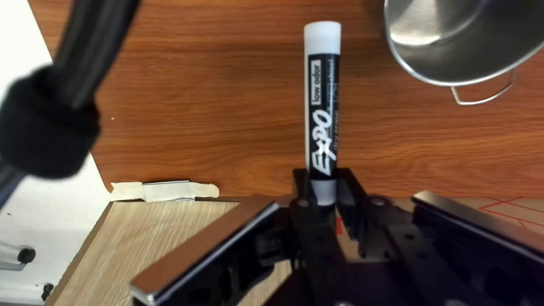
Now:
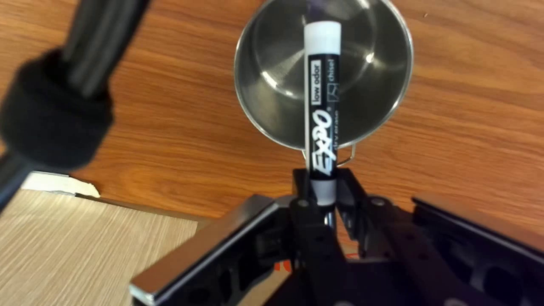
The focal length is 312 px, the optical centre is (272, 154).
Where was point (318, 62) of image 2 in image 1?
moved
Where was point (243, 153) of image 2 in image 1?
[358, 119]
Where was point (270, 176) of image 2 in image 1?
[387, 138]
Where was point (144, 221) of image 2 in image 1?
hidden
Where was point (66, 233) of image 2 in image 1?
hidden
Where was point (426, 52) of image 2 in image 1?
out of view
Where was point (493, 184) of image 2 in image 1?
out of view
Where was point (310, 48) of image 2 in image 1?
moved
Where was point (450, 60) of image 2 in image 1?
out of view
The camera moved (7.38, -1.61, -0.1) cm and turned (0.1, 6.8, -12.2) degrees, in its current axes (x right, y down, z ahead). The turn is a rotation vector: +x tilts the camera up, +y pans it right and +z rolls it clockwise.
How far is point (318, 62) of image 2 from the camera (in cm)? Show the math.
In image 1: it moved, so can't triangulate
Depth by eye ≈ 14.7 cm
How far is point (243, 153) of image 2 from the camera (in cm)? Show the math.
In image 1: (358, 119)
Lens distortion: small
Corrected for the turn = (358, 119) rotated by (-0.1, -6.8, 12.2) degrees = (325, 135)
Parallax in x = 325 - 243 = 82 px
Pixels from centre = 325 - 272 = 53 px
Depth = (focal length · move right - pixels from centre · move ahead) / parallax = (312 · 7.38 - 53 · (-0.1)) / 82 = (2302.56 - (-5.3)) / 82 = 2307.86 / 82 = 28.1 cm
